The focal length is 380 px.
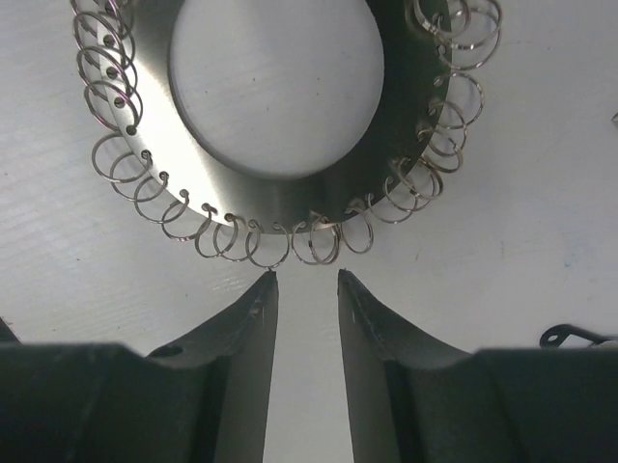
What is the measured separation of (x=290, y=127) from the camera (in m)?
0.16

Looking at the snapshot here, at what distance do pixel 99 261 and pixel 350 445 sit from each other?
0.16 m

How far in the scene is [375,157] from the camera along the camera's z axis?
167mm

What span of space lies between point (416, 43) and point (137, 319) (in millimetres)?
192

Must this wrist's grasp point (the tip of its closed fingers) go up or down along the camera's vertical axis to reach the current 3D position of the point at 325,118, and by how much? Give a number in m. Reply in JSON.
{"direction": "up", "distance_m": 0.068}

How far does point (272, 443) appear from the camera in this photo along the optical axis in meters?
0.25

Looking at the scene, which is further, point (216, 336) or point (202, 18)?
point (202, 18)

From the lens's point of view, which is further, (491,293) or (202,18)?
(491,293)

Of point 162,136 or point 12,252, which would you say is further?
point 12,252

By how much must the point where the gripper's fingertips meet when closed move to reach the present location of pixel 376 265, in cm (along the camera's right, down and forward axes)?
(3.5, -0.3, 4.2)

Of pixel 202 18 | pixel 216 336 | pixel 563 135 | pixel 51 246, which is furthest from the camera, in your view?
pixel 51 246

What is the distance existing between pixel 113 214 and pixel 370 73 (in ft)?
0.44

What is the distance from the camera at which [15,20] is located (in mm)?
144

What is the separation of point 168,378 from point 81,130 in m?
0.16

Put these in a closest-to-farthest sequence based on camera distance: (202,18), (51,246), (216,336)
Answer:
1. (216,336)
2. (202,18)
3. (51,246)

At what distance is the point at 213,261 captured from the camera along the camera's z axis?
0.19 m

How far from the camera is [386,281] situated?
196 millimetres

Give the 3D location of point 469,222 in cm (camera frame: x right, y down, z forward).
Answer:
(7.7, -0.7, 18.2)

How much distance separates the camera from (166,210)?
0.580ft

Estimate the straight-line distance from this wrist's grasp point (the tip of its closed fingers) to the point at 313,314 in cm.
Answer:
6.1

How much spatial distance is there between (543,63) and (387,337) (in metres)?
0.14

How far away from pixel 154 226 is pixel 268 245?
56 millimetres

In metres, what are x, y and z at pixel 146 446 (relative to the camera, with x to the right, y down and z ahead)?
(-0.016, 0.020, 0.036)

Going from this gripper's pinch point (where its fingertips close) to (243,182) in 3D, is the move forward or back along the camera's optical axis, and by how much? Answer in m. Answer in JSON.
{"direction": "forward", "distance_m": 0.021}

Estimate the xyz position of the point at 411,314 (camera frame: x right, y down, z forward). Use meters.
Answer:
(0.056, 0.043, 0.205)

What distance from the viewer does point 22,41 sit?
0.481ft

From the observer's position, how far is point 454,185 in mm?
174
